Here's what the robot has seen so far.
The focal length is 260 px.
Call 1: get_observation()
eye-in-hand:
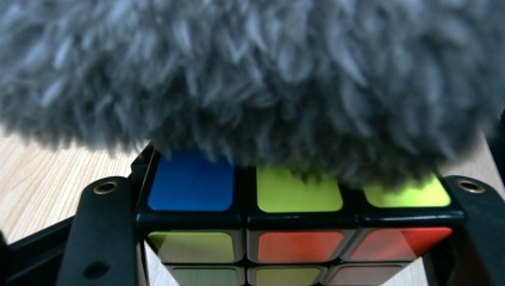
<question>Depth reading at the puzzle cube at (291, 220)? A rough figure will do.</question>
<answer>6 centimetres</answer>
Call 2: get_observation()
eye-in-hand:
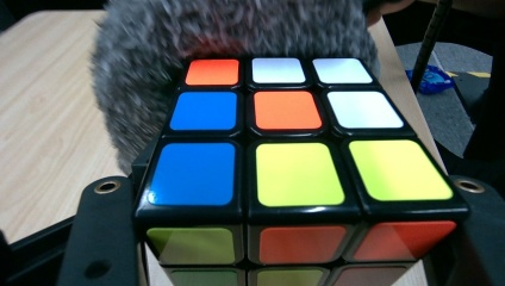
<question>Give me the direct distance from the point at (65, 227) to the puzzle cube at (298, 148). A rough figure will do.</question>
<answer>7 centimetres</answer>
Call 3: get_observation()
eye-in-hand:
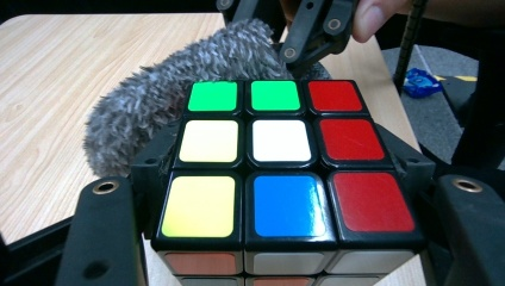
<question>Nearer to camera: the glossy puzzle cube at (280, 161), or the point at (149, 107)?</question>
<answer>the glossy puzzle cube at (280, 161)</answer>
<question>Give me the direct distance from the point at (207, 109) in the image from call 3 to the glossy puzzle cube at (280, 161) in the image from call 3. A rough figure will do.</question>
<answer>3 centimetres</answer>
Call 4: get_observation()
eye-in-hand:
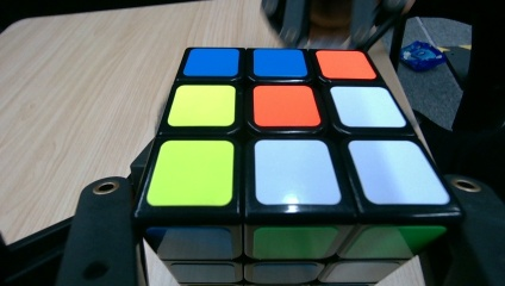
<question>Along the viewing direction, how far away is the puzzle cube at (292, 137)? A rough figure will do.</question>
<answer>7 centimetres</answer>
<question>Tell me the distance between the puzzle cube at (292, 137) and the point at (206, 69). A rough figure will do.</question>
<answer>4 centimetres</answer>
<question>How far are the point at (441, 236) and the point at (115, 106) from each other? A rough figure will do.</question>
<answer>31 centimetres</answer>
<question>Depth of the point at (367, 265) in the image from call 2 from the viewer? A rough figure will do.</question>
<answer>7 centimetres</answer>
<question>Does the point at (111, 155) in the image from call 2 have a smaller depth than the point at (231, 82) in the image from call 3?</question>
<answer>no</answer>
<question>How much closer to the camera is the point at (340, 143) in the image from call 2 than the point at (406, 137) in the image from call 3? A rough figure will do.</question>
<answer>17 centimetres</answer>
